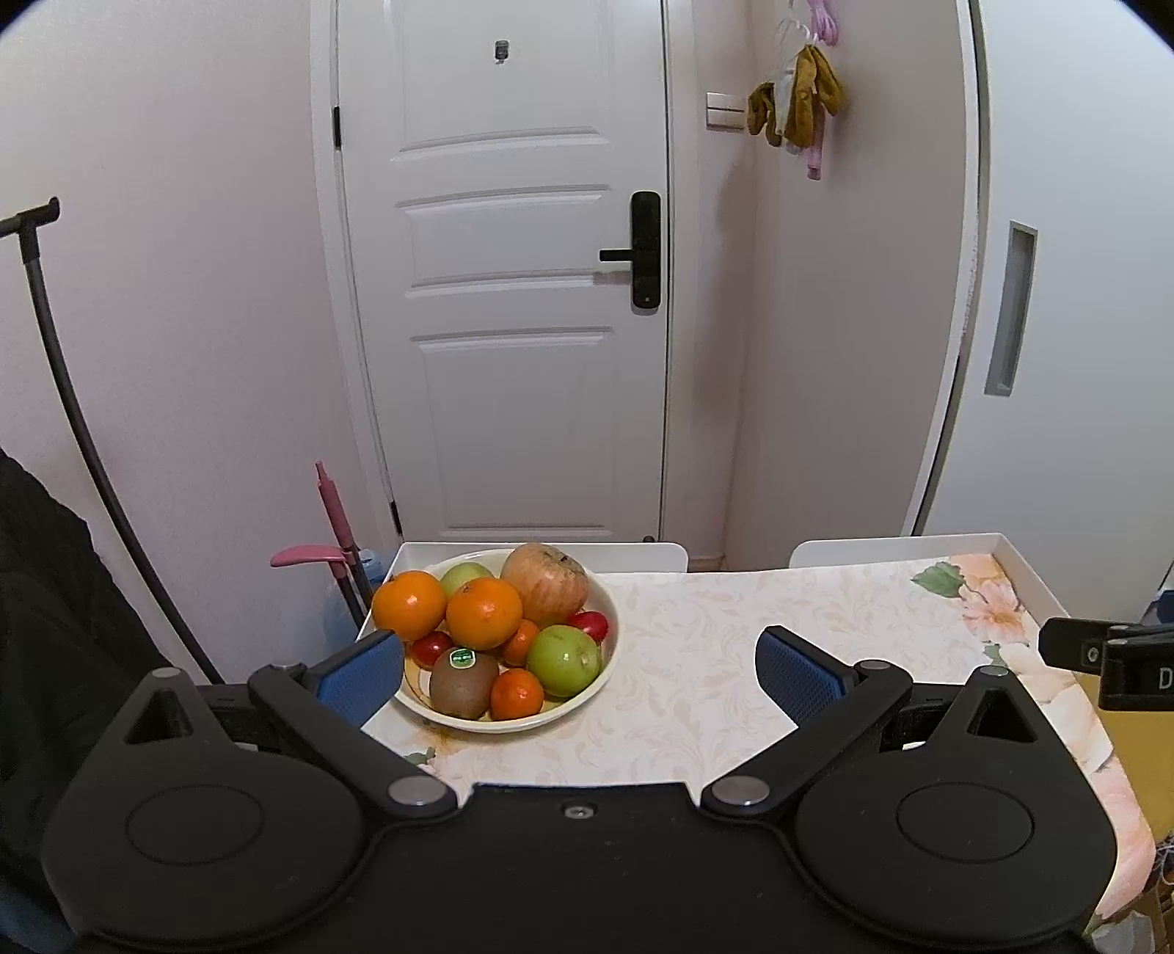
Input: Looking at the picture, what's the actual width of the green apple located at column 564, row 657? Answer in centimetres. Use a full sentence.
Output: To grasp the green apple located at column 564, row 657, the gripper must open about 5.0 cm.
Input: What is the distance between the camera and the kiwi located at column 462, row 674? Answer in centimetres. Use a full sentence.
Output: Along the camera's viewing axis, the kiwi located at column 462, row 674 is 36.5 cm out.
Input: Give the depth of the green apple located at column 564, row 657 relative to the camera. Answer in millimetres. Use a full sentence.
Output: From where the picture was taken, the green apple located at column 564, row 657 is about 371 mm away.
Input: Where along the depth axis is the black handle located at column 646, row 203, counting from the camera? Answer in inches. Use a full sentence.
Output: In camera coordinates, the black handle located at column 646, row 203 has a depth of 42.4 in.
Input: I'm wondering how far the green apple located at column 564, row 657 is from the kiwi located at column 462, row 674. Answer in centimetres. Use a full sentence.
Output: The kiwi located at column 462, row 674 and the green apple located at column 564, row 657 are 7.3 cm apart.
